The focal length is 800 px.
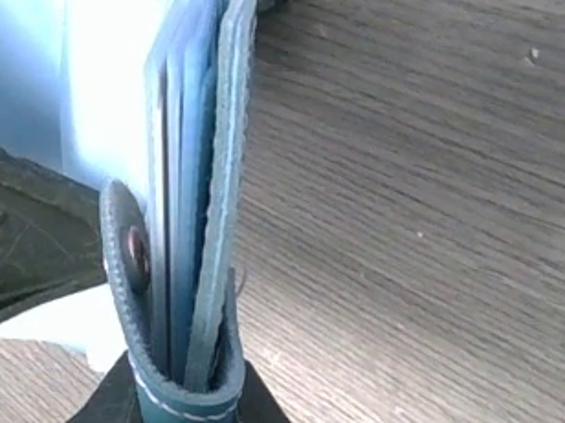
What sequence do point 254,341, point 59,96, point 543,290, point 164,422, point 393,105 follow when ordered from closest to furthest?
point 164,422 < point 59,96 < point 543,290 < point 393,105 < point 254,341

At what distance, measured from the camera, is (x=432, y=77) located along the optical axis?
0.708ft

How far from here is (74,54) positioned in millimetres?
155

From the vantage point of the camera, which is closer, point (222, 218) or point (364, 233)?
point (222, 218)

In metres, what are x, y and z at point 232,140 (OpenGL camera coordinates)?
(-0.007, 0.009, -0.107)

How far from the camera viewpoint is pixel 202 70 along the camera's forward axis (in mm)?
106

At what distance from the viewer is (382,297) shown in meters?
0.224

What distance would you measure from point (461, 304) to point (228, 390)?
126 mm

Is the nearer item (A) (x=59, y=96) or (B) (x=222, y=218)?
(B) (x=222, y=218)

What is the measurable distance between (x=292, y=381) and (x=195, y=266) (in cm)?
14.8

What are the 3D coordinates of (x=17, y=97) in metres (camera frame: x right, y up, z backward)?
(-0.054, 0.023, -0.159)

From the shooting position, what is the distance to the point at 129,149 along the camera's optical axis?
15.6 centimetres

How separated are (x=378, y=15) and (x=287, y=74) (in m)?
0.033

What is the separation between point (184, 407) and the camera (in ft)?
0.307

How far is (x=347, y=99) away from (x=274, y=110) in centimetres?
2.5

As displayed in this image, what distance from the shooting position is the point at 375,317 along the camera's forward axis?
226 millimetres

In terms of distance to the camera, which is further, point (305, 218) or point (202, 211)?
point (305, 218)

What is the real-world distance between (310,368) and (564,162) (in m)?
0.093

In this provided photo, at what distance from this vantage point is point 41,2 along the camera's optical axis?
15.2cm

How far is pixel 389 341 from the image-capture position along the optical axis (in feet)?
0.733

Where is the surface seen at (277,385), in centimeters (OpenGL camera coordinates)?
(-0.2, -5.5, -24.6)

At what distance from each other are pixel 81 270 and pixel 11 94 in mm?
39

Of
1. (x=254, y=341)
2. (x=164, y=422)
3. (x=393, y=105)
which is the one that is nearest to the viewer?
(x=164, y=422)
